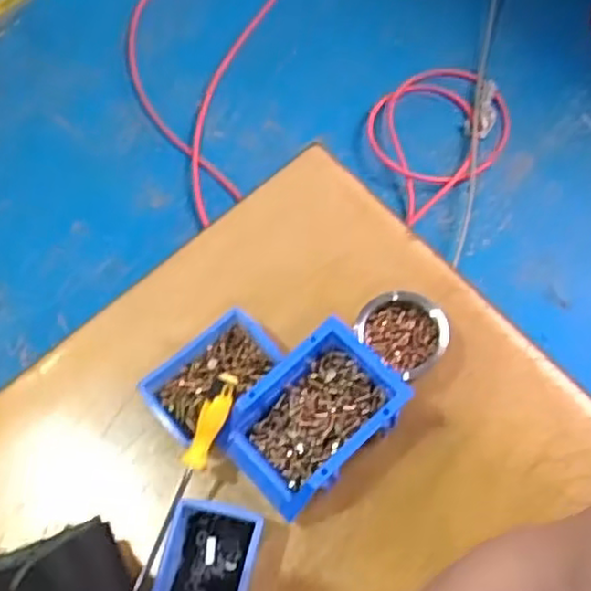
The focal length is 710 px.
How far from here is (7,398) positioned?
0.84 m

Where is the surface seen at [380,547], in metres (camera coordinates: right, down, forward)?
(0.093, 0.275, 0.749)

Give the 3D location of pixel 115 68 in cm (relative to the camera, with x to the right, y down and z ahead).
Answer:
(-46.2, -58.5, 191.0)

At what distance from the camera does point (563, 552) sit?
1.320ft

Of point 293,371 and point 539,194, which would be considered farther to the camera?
point 539,194

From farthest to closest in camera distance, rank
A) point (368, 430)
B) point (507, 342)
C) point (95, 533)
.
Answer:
point (507, 342)
point (368, 430)
point (95, 533)

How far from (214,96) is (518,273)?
34.47 inches

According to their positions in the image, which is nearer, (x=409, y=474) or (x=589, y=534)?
(x=589, y=534)

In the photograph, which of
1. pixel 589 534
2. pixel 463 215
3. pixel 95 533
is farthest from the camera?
pixel 463 215

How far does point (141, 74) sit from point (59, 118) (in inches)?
10.95

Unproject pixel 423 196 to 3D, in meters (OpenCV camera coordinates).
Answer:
(0.298, -0.226, 1.638)

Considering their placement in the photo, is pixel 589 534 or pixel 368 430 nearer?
pixel 589 534

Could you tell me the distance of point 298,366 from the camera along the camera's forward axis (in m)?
0.78

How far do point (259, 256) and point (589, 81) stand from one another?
1250 millimetres

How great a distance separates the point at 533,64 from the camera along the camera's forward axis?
185.8 centimetres

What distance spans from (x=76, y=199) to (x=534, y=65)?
1.21m

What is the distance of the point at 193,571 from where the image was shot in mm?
739

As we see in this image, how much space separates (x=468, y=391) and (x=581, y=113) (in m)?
1.19

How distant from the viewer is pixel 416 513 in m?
0.76

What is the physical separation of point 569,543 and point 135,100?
168.0cm

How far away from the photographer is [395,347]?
0.79m

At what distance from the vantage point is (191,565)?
0.74m

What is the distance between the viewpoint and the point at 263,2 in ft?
6.56
